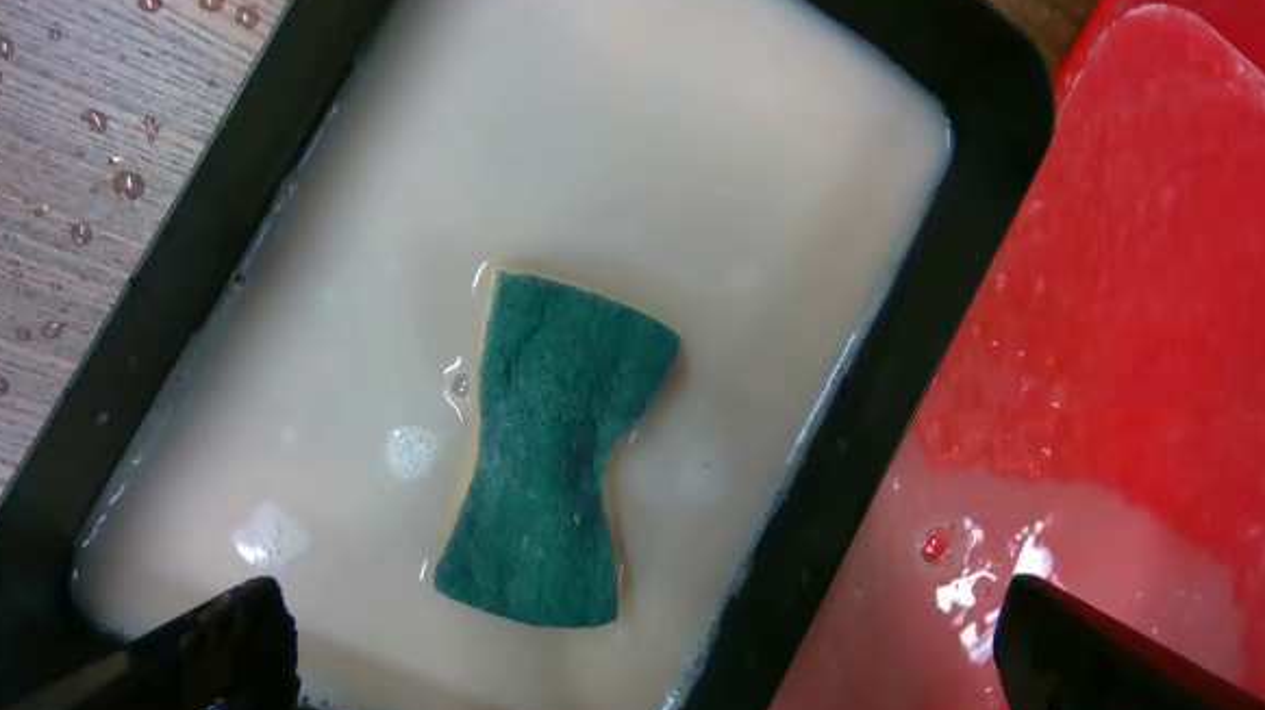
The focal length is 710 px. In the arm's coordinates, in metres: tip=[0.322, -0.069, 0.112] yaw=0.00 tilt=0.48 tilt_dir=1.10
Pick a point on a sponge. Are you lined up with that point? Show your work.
Sponge: pixel (555, 450)
Spot straight below the gripper: (558, 473)
Offset right in the picture ≈ -0.001 m
Offset up in the picture ≈ 0.007 m
Picture right, in the arm's axes = (cos(yaw), sin(yaw)) = (cos(0.00), sin(0.00)) = (1.000, 0.000)
Picture up, in the arm's axes = (-sin(yaw), cos(yaw)) = (0.000, 1.000)
Move = offset right × picture right + offset up × picture up = -0.001 × (1.000, 0.000) + 0.007 × (0.000, 1.000) = (-0.001, 0.007) m
New position = tip + move = (0.322, -0.069) + (-0.001, 0.007) = (0.321, -0.062) m
Length of the move = √((-0.001)² + 0.007²) = 0.007 m
Lined up (within 0.02 m)? 0.007 < 0.02, so yes
